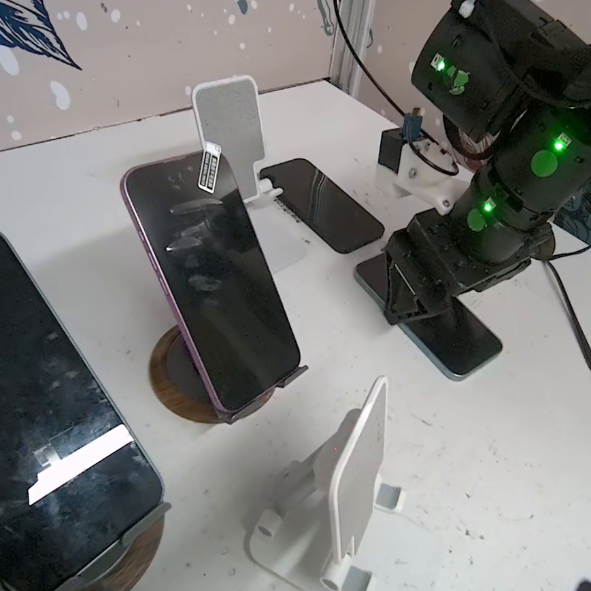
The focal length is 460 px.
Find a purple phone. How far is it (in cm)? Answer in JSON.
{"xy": [196, 227], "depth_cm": 27.7}
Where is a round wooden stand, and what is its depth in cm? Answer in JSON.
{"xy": [128, 576], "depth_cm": 24.6}
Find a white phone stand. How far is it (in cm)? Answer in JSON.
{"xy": [300, 542], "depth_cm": 27.7}
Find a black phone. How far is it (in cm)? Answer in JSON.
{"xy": [459, 343], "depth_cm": 41.0}
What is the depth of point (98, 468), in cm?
21.0
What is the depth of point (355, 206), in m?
0.52
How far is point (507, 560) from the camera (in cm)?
30.0
